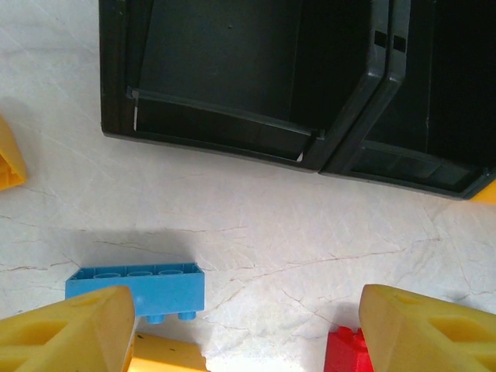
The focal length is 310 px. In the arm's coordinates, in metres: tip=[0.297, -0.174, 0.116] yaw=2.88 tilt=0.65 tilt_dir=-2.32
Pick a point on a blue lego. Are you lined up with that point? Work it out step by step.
Blue lego: at (169, 288)
Going straight down, the gripper lands at: (199, 268)
Error right in the image: about -0.016 m
Error up in the image: about -0.009 m
Image right, in the arm's axes = (cos(yaw), sin(yaw)) = (cos(2.88), sin(2.88)) = (-0.966, 0.259)
Image up, in the arm's axes = (-sin(yaw), cos(yaw)) = (-0.259, -0.966)
Move = error right * image right + error up * image up = -0.016 * (-0.966, 0.259) + (-0.009) * (-0.259, -0.966) = (0.018, 0.005) m
Target = tip + move = (0.297, -0.174) + (0.018, 0.005) = (0.315, -0.169) m
Length of the move = sqrt(0.018^2 + 0.005^2) = 0.019 m
Lined up (within 0.02 m)? 0.019 < 0.02, so yes
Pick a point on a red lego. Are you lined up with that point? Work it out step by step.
Red lego: at (346, 353)
Going straight down, the gripper lands at: (199, 268)
Error right in the image: about 0.093 m
Error up in the image: about -0.058 m
Image right, in the arm's axes = (cos(yaw), sin(yaw)) = (cos(2.88), sin(2.88)) = (-0.966, 0.259)
Image up, in the arm's axes = (-sin(yaw), cos(yaw)) = (-0.259, -0.966)
Move = error right * image right + error up * image up = 0.093 * (-0.966, 0.259) + (-0.058) * (-0.259, -0.966) = (-0.075, 0.080) m
Target = tip + move = (0.297, -0.174) + (-0.075, 0.080) = (0.222, -0.094) m
Length of the move = sqrt((-0.075)^2 + 0.080^2) = 0.110 m
Lined up (within 0.02 m)? 0.110 >= 0.02, so no
